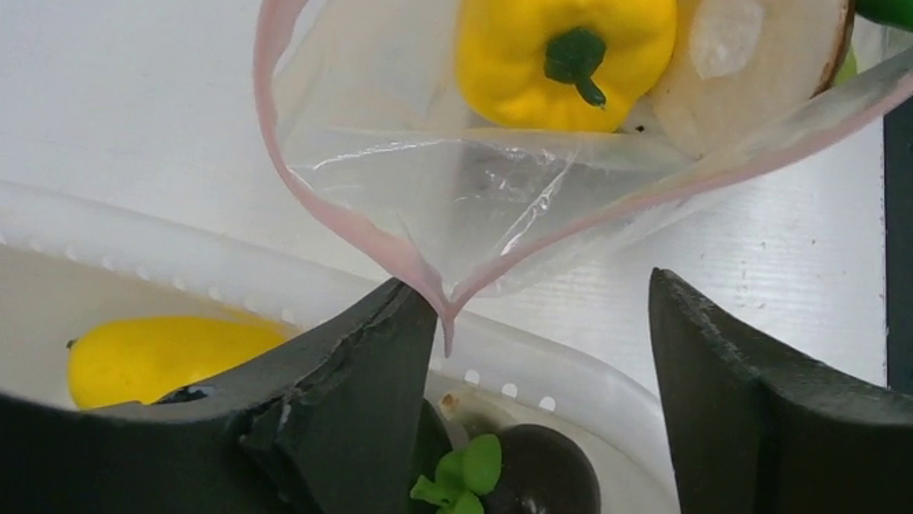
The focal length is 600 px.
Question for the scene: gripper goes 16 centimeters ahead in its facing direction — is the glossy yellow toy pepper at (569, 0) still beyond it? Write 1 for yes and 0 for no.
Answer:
0
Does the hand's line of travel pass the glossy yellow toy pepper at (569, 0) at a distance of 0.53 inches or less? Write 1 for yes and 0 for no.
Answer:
0
